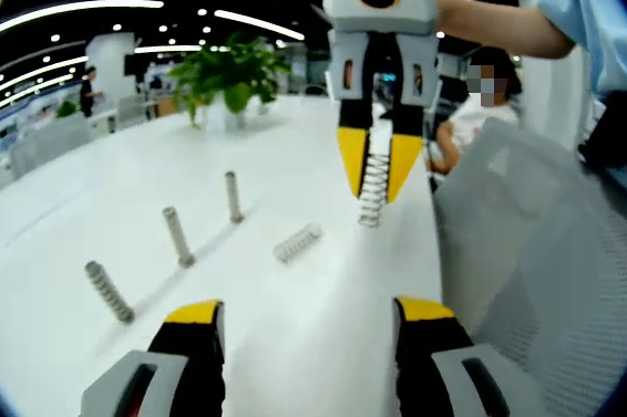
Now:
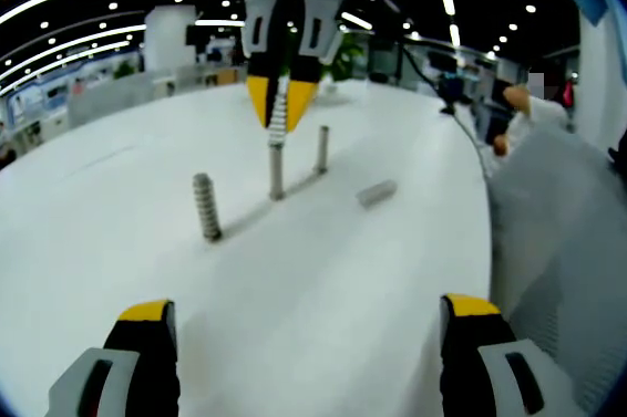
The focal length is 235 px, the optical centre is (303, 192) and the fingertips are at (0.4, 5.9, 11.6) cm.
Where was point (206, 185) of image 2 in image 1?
[99, 273]
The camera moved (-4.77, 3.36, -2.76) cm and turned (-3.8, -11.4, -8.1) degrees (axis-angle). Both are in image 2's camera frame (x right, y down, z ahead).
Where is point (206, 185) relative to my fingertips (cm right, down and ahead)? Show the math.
In image 1: (99, 273)
Lens distortion: too large to triangulate
Estimated depth ~ 15.8 cm
Right of the camera ~ -6.9 cm
Down from the camera ~ -0.5 cm
Offset = (right, down, depth) - fingertips = (-6.9, -0.5, 15.8) - (0.4, 5.9, 11.6) = (-7.3, -6.4, 4.2) cm
Would the fingertips close on that exact spot? no
